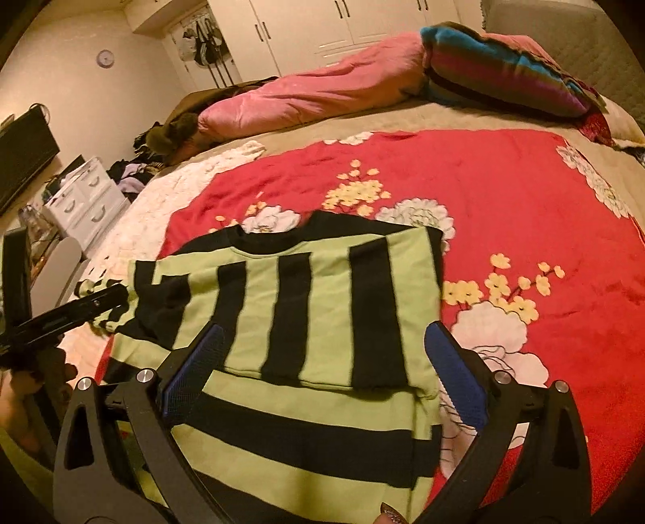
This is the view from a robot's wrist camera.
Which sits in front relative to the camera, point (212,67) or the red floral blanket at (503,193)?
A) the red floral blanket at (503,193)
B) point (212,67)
A
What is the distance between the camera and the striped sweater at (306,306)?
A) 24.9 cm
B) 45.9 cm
A
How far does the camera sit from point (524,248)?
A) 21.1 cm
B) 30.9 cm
A
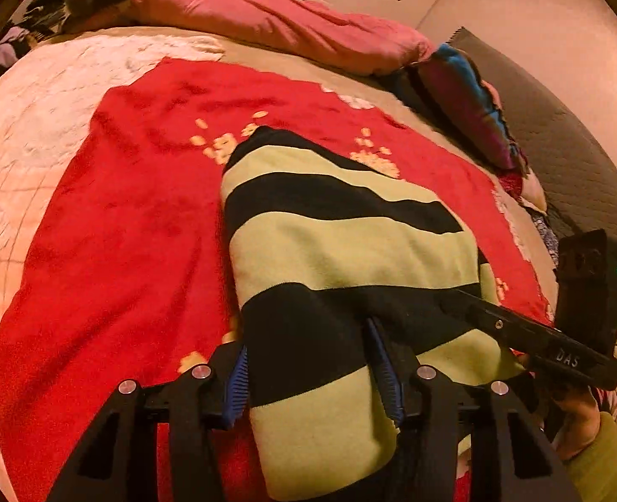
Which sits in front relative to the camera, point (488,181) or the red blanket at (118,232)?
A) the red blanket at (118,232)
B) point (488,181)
A
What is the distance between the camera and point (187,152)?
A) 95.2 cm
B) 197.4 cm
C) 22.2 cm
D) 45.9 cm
C
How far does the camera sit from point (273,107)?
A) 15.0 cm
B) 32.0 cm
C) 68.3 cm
B
